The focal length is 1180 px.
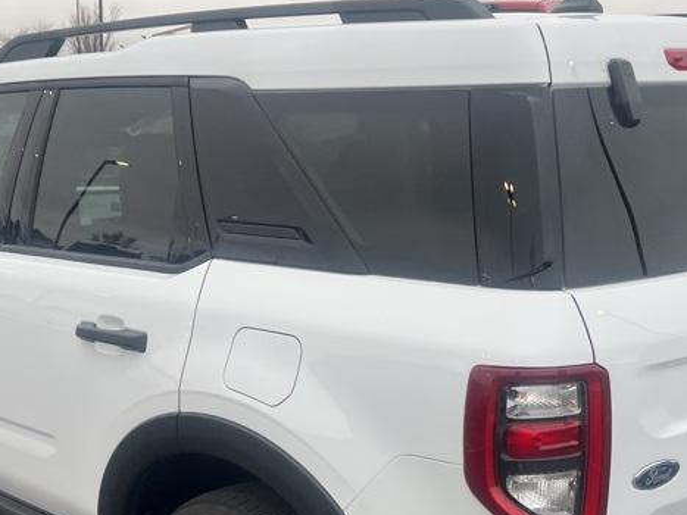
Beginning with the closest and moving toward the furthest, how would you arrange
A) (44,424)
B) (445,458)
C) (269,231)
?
(445,458) → (269,231) → (44,424)

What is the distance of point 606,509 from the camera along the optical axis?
7.28 ft

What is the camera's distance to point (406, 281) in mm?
2376

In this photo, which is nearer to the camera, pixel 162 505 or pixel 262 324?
pixel 262 324

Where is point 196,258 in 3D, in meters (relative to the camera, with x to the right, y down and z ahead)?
(-0.35, 0.00, 2.81)

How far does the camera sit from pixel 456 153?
2.37 meters

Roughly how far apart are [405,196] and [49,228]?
1289 millimetres

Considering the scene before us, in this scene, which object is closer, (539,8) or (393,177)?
(393,177)

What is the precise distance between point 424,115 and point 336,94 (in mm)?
257

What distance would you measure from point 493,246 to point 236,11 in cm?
110

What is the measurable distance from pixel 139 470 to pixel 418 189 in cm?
102

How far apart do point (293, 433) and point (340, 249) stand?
40 centimetres

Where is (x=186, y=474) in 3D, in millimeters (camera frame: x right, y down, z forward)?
(-392, 539, 2900)

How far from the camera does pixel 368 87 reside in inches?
100

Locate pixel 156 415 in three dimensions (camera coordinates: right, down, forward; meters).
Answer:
(-0.44, 0.37, 2.76)

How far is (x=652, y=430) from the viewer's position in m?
2.27

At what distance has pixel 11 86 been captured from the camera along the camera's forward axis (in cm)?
362

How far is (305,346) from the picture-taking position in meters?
2.44

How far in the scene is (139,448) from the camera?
9.26 ft

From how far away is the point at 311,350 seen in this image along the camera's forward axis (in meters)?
2.42

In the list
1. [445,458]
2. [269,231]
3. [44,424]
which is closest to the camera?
[445,458]

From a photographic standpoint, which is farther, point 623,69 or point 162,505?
point 162,505

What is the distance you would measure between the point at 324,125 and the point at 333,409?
648 millimetres
